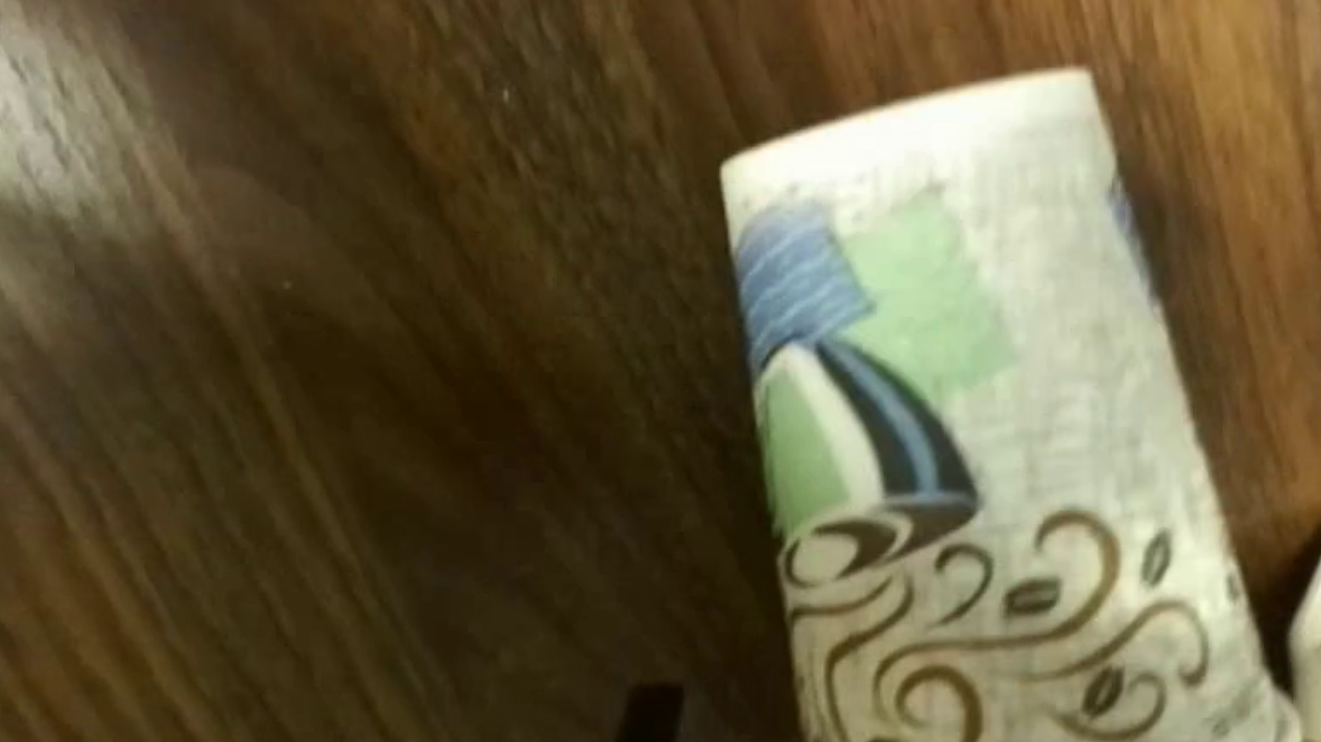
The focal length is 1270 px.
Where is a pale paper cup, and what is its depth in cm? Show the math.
Position in the image: (1050, 730)
Endpoints: (784, 586), (1204, 459)
Apparent size = sqrt((1204 - 784)**2 + (586 - 459)**2) = 439 px
True size ~ 6.4 cm
Depth = focal length * true size / apparent size = 1270 * 6.4 / 439 = 18.5 cm
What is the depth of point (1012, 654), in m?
0.17
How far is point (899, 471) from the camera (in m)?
0.18
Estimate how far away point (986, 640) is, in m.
0.17
